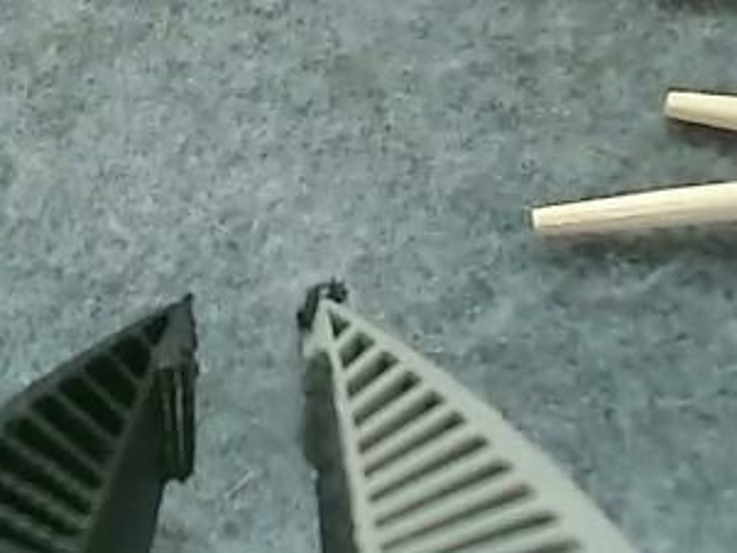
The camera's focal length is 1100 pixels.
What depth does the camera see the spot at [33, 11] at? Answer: 20.2 cm
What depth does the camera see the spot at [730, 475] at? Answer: 15.6 cm
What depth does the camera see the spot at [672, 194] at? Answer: 16.5 cm
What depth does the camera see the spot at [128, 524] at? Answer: 10.7 cm
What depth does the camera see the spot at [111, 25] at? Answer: 19.7 cm
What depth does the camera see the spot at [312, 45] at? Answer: 18.7 cm
